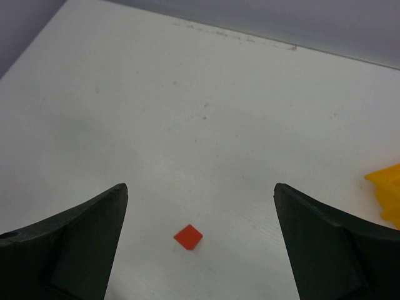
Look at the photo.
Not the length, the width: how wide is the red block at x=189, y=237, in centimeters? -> Somewhere near 3.4 cm.
